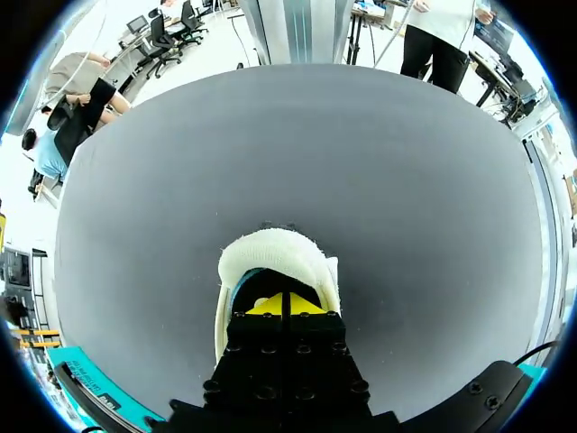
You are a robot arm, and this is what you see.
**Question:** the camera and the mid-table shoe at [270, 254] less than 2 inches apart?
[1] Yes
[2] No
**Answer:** 2

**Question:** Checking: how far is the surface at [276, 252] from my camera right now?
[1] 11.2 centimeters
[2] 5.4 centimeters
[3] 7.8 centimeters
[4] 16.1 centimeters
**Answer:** 3

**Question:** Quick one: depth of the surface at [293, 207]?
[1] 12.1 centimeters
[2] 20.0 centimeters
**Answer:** 2

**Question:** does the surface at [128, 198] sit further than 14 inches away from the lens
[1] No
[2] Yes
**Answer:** 1

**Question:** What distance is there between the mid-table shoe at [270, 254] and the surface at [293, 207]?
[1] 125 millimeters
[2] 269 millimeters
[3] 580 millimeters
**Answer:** 1

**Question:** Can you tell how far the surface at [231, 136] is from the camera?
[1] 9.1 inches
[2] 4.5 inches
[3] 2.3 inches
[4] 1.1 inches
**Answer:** 1

